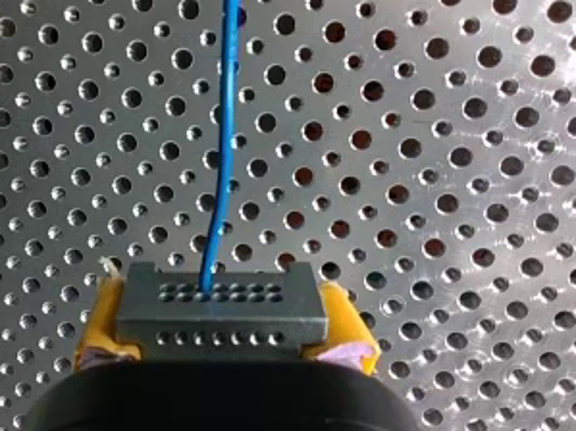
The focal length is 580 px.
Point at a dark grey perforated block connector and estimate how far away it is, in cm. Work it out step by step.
Location: (259, 318)
Endpoints: (118, 311), (324, 311)
Size in pixels = 324 − 118 = 206 px
Real size ≈ 4.0 cm
Distance from the camera = focal length × real size / size in pixels = 580 × 4.0 / 206 = 11.3 cm
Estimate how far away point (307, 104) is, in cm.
24.3
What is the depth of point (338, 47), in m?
0.235
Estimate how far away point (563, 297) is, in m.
0.247
